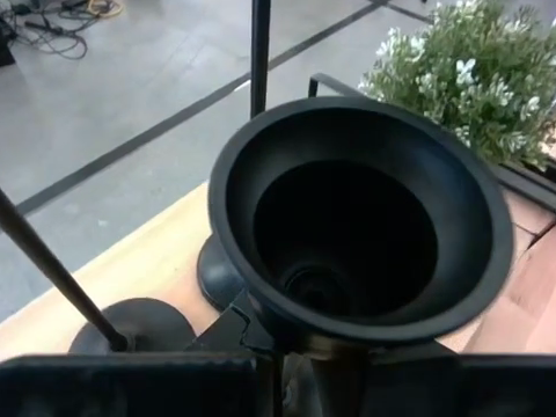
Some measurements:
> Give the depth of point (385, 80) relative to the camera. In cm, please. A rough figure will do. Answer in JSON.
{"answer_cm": 38}
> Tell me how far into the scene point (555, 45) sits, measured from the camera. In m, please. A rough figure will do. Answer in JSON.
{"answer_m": 0.33}
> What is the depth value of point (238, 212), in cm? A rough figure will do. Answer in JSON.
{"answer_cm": 8}
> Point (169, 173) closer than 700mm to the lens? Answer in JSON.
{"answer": false}
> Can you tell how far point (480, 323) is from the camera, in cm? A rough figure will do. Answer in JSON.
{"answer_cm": 38}
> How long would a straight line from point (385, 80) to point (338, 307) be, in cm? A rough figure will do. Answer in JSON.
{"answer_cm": 35}
